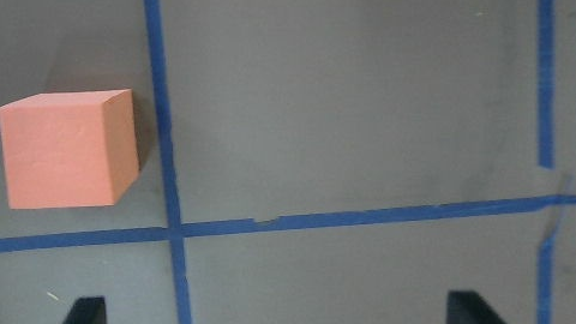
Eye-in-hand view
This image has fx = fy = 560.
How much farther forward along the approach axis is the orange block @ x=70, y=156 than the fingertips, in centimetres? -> 15.2
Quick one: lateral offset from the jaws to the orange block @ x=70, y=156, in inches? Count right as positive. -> -4.1
